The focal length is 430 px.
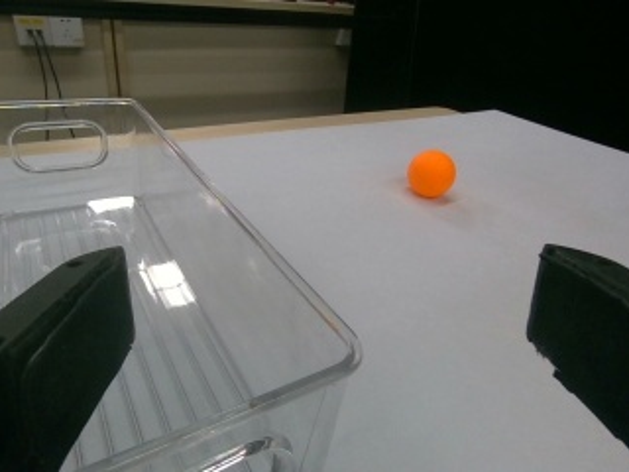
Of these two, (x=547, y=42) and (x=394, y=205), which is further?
(x=547, y=42)

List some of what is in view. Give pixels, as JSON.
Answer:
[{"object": "clear plastic bin", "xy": [173, 284]}]

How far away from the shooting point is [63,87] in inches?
49.49

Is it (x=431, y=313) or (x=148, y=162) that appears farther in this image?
(x=148, y=162)

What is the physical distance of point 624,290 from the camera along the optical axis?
0.241ft

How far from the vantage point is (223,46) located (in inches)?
57.99

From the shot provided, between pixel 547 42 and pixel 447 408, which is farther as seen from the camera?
pixel 547 42

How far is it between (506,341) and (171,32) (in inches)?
57.35

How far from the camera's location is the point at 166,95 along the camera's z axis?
1.447 m

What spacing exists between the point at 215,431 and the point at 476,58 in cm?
128.6

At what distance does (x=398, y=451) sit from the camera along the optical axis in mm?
168

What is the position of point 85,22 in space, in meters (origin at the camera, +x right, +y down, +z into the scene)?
(-0.675, -0.629, 1.208)

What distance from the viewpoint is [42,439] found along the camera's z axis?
0.058 meters

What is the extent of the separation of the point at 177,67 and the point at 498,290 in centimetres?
142.7

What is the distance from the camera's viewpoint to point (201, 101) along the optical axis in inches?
60.00

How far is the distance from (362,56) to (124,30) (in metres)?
0.779

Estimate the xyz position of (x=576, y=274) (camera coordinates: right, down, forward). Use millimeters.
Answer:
(47, 7, 80)

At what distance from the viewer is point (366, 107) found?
1.533m
